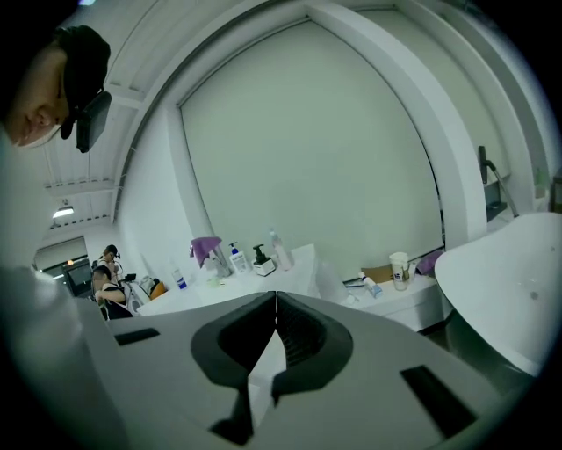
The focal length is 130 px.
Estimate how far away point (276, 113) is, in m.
0.672
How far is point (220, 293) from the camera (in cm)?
58.5
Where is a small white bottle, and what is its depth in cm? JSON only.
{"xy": [239, 260], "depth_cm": 62.2}
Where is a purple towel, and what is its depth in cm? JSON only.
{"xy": [202, 246], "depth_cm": 63.2}
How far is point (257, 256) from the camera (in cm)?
58.6
